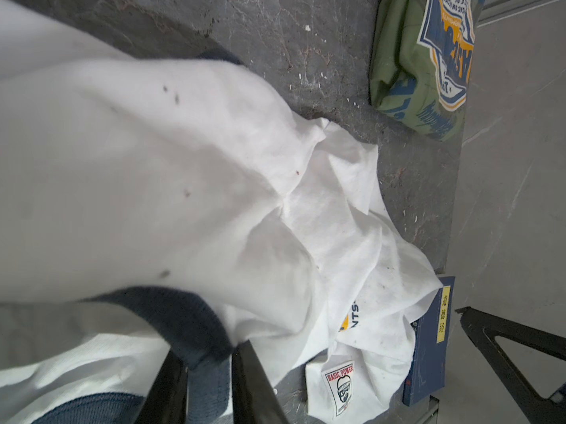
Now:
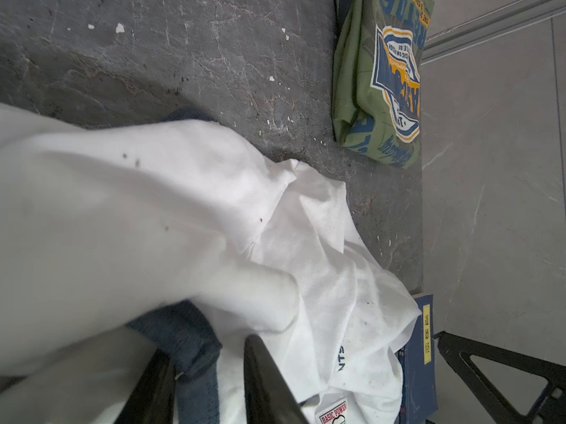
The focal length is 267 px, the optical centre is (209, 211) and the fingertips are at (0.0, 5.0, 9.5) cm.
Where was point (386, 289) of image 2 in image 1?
[408, 259]
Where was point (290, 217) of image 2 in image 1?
[319, 175]
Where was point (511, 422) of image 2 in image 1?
[528, 398]
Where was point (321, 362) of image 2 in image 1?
[334, 317]
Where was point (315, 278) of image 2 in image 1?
[339, 238]
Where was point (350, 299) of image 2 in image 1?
[371, 262]
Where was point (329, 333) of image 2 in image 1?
[346, 291]
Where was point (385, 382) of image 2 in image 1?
[397, 345]
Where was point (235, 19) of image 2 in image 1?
out of view
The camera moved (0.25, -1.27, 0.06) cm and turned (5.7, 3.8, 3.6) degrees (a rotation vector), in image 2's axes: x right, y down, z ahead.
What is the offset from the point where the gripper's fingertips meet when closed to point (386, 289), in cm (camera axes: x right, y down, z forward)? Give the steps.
In image 1: (408, 259)
Lens distortion: small, but non-square pixels can throw off triangulation
Depth by eye ≈ 20.2 cm
Right of the camera ≈ 13.4 cm
Down from the camera ≈ 5.6 cm
From the fingertips = (right, down, depth) − fingertips = (13.4, 5.6, 20.2) − (0.0, 5.0, 9.5) = (13.4, 0.6, 10.7) cm
Would the fingertips close on that exact spot? no
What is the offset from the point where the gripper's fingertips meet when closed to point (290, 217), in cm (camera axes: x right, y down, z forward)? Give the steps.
In image 1: (319, 175)
Lens distortion: small, but non-square pixels can throw off triangulation
Depth by eye ≈ 18.7 cm
Right of the camera = (x − centre x) × depth / focal length = (290 − 209) × 18.7 / 267 = 5.7 cm
Down from the camera = (y − centre y) × depth / focal length = (217 − 211) × 18.7 / 267 = 0.4 cm
From the fingertips = (right, down, depth) − fingertips = (5.7, 0.4, 18.7) − (0.0, 5.0, 9.5) = (5.7, -4.6, 9.2) cm
Would the fingertips close on that exact spot? no
